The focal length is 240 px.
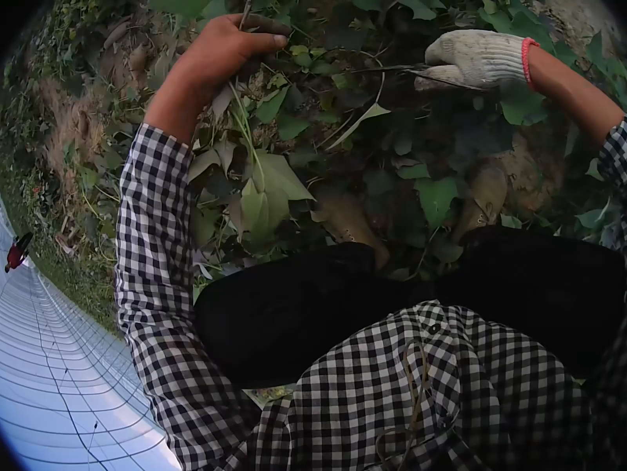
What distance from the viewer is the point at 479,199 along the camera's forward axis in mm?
384

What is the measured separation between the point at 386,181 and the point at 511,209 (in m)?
0.33

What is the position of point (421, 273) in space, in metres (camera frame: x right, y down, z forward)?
(0.239, 0.082, 0.493)

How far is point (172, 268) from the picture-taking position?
0.642 ft

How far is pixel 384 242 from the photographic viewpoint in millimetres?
523

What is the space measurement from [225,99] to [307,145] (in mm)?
216

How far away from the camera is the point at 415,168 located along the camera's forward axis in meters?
0.30

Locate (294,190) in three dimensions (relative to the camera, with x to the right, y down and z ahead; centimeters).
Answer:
(-2.2, -5.2, 27.4)

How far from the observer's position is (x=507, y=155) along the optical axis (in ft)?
1.15

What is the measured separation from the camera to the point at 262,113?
34.7 centimetres

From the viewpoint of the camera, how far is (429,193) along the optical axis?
0.992ft

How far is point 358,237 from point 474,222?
0.784ft

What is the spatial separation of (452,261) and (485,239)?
0.346 ft

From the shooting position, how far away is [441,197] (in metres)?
0.30

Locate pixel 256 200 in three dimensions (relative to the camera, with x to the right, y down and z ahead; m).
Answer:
(-0.055, -0.034, 0.226)

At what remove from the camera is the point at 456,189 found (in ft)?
0.97
